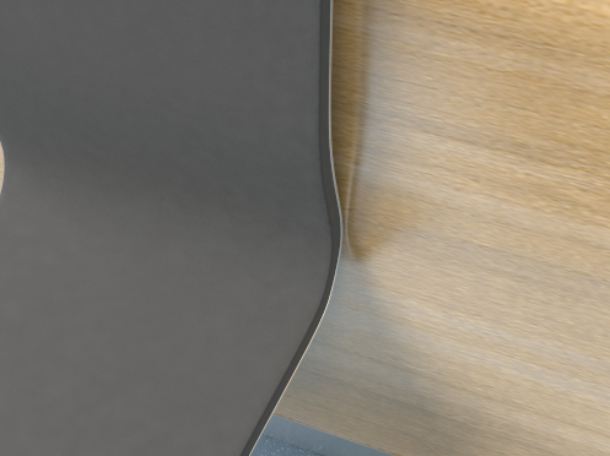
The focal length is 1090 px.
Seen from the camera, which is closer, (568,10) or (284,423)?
(568,10)

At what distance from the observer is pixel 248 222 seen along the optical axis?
139 centimetres

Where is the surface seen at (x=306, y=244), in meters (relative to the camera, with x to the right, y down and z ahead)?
(0.00, 0.02, 1.37)

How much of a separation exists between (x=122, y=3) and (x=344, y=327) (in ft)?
1.71

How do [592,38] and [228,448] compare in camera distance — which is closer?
[592,38]

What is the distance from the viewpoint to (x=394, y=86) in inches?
47.9

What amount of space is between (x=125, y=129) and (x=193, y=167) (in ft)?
0.30

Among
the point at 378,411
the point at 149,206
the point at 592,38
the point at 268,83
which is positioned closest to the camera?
the point at 592,38

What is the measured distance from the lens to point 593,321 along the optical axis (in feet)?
4.20

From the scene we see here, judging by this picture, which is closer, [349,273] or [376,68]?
[376,68]

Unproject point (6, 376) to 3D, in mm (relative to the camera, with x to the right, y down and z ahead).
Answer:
(-364, 183, 1354)

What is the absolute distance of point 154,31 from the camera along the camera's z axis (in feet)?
4.05

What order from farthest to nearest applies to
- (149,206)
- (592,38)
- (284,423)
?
1. (284,423)
2. (149,206)
3. (592,38)

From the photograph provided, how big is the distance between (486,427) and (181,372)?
434mm

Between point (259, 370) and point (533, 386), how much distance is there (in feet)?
1.18

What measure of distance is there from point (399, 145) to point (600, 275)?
277 mm

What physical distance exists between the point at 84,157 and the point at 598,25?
697mm

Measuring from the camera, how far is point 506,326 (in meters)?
1.35

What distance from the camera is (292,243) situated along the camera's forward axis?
137 cm

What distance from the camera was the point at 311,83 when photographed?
1177 millimetres

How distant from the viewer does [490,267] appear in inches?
51.4

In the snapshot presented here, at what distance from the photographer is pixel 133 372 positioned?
1.34 meters

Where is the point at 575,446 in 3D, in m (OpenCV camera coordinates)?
(0.36, 0.29, 1.42)
